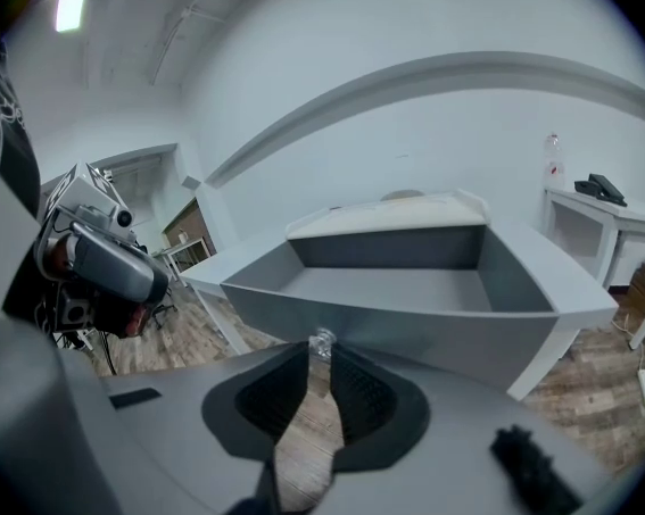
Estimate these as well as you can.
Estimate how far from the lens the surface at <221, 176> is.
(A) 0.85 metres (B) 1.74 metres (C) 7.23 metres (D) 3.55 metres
B
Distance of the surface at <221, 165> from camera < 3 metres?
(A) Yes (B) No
A
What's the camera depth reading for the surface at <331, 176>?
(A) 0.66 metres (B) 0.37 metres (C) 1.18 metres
C
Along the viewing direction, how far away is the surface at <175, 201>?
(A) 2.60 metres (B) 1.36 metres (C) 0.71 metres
A
